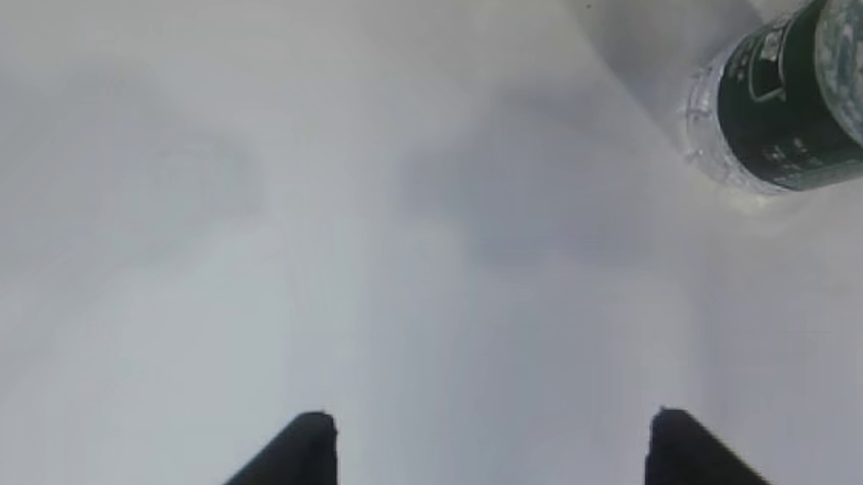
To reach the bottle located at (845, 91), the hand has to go right.
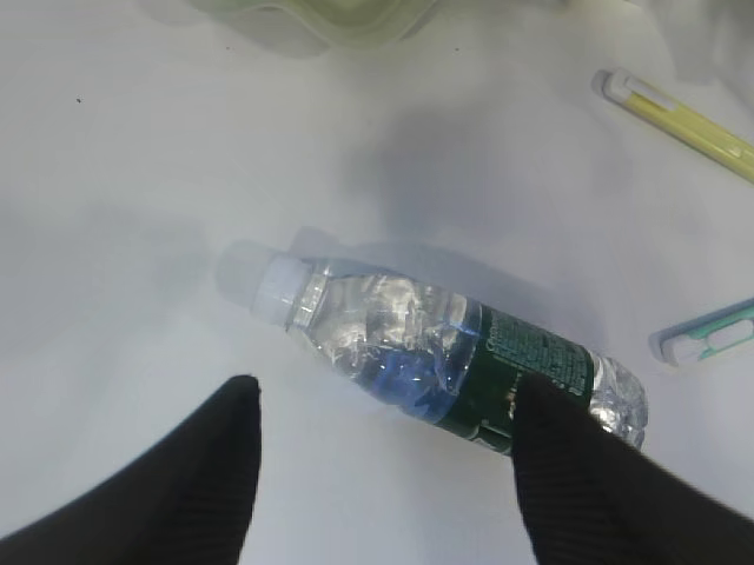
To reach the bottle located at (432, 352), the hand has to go right.
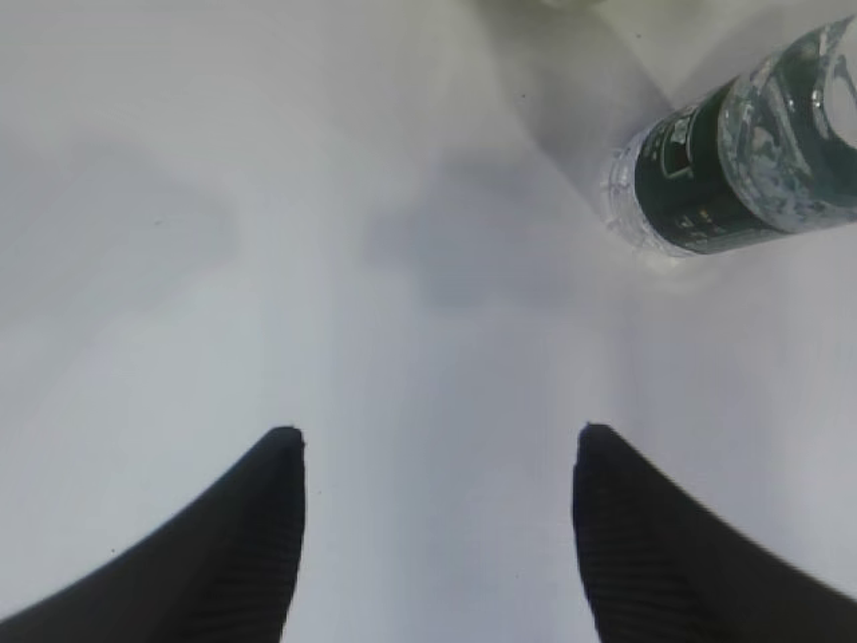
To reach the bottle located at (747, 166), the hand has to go right.
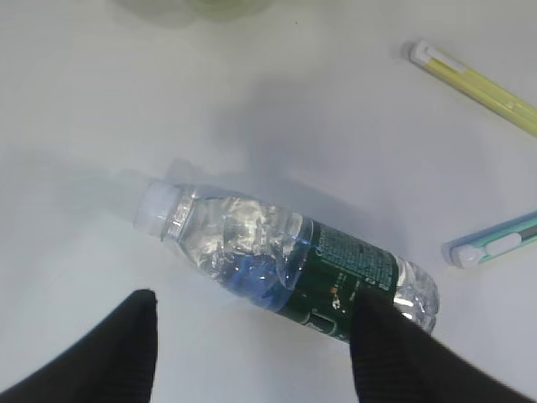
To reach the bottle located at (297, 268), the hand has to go right.
